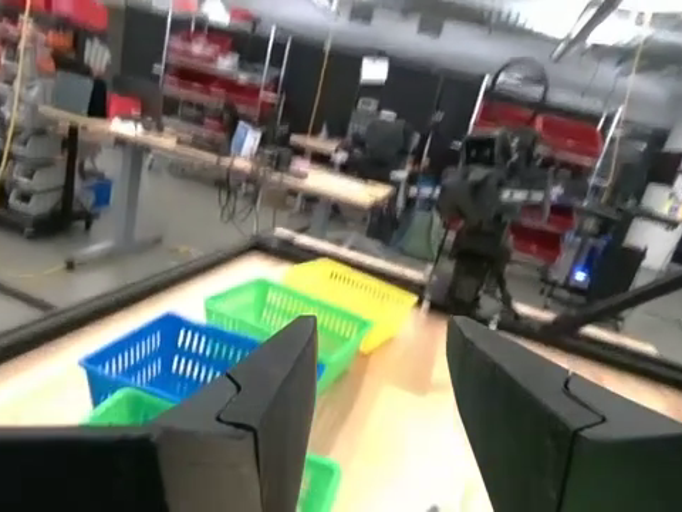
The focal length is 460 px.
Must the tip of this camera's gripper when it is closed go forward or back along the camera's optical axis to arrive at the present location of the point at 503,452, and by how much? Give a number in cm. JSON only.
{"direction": "back", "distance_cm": 3.2}

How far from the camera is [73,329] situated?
0.443 meters

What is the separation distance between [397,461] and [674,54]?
5093 millimetres

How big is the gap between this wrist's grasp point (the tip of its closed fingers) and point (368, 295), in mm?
519

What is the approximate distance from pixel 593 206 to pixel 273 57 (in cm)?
330.8

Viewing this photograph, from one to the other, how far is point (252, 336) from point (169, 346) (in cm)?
7.2

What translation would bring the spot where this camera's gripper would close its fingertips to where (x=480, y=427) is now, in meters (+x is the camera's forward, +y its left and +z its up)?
(-0.023, -0.016, -0.012)

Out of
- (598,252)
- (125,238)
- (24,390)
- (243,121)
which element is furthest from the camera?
(598,252)

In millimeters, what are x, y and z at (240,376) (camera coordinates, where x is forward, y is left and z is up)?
(75, 16, -20)

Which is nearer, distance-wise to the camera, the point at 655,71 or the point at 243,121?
the point at 243,121

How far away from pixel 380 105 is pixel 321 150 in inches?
50.48

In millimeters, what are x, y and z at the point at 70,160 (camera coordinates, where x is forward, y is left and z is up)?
(2692, 1588, 562)

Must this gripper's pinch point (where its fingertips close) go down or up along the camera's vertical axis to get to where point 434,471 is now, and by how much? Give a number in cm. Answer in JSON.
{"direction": "down", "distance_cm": 15.9}

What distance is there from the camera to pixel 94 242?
275.6cm

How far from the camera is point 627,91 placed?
13.928 feet

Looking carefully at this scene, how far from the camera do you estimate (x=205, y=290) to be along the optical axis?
60.3 centimetres

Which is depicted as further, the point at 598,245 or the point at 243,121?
the point at 598,245

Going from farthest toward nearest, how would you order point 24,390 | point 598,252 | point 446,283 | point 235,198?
1. point 598,252
2. point 235,198
3. point 446,283
4. point 24,390

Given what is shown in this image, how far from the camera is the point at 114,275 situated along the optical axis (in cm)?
247.0

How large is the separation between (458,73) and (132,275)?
3.518 m

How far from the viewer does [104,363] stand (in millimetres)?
332

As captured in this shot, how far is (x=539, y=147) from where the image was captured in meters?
0.619

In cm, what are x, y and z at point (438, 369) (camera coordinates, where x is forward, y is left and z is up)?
(55.5, -11.8, -13.7)

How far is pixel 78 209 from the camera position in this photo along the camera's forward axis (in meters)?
2.850

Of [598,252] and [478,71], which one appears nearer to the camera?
[598,252]

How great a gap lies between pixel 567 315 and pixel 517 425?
2.336 feet

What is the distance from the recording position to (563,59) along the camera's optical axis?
14.400ft
